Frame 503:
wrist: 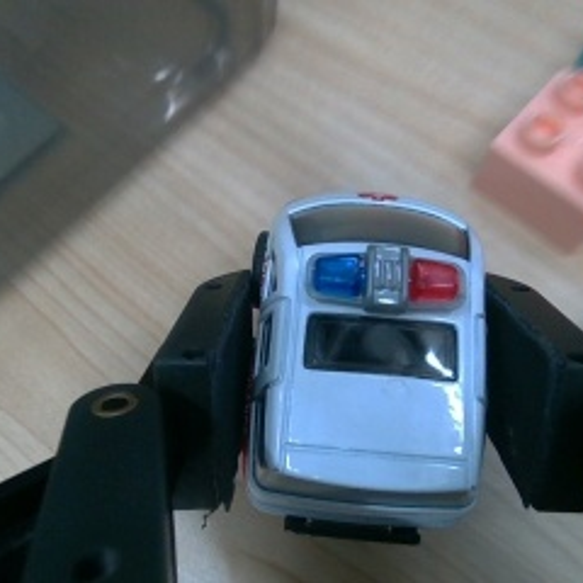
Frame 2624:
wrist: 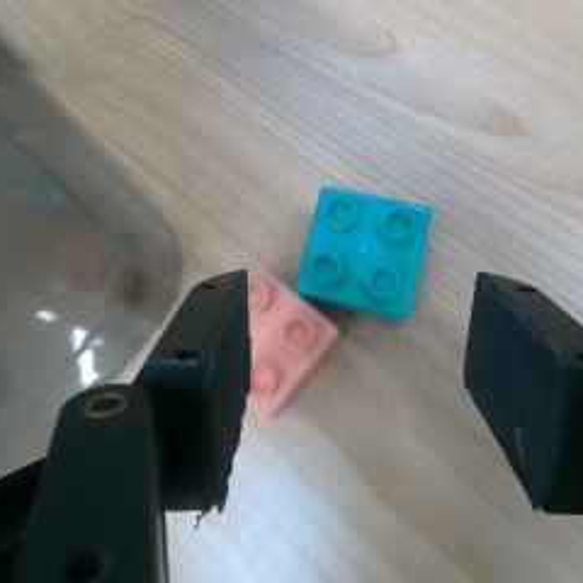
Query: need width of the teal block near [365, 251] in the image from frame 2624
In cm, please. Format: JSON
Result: {"value_cm": 3}
